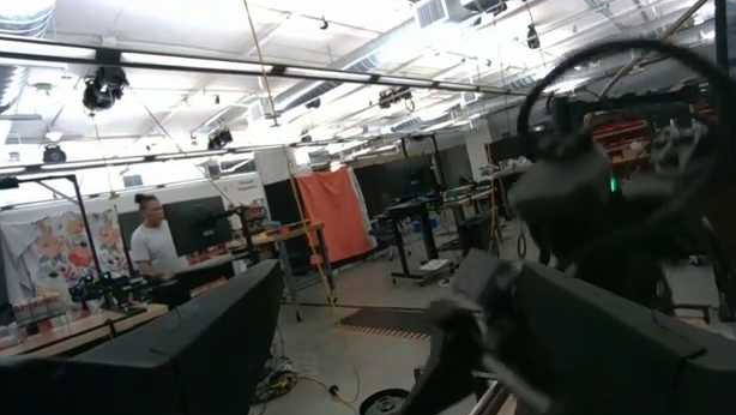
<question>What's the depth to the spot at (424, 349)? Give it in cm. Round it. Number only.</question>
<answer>288</answer>
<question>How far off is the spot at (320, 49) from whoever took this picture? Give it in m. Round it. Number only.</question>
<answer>4.53</answer>
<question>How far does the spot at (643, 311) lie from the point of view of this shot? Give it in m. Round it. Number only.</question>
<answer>0.07</answer>
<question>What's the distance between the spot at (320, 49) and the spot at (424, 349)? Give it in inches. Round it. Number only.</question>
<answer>137</answer>
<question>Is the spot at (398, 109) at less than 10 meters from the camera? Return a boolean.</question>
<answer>true</answer>
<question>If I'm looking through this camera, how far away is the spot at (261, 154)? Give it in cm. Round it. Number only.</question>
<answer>554</answer>
